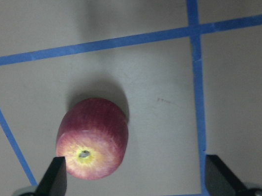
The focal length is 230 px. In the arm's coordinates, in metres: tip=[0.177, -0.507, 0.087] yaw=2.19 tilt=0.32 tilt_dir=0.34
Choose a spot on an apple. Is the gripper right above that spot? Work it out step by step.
Apple: at (93, 139)
Spot straight below the gripper: (135, 96)
Offset right in the picture ~ -0.038 m
Offset up in the picture ~ -0.017 m
Picture right, in the arm's axes = (cos(yaw), sin(yaw)) = (cos(2.19), sin(2.19)) = (-0.580, 0.814)
Picture up, in the arm's axes = (-sin(yaw), cos(yaw)) = (-0.814, -0.580)
Move = offset right * picture right + offset up * picture up = -0.038 * (-0.580, 0.814) + (-0.017) * (-0.814, -0.580) = (0.036, -0.021) m
Goal = tip + move = (0.177, -0.507) + (0.036, -0.021) = (0.213, -0.528) m
Distance to move = sqrt(0.036**2 + (-0.021)**2) = 0.042 m
Lined up (within 0.02 m)? 0.042 >= 0.02, so no
